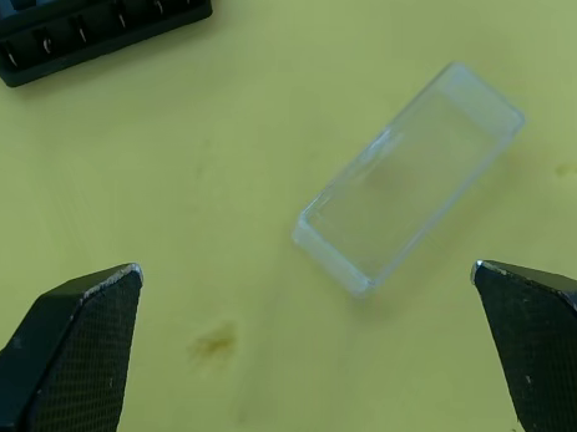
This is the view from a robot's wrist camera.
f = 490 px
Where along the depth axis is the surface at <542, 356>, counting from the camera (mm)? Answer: 79 mm
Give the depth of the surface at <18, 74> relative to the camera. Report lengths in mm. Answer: 179 mm
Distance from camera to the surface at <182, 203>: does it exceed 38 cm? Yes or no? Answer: no
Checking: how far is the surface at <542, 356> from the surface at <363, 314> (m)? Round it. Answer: 0.08 m
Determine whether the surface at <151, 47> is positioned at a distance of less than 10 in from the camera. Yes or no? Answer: yes
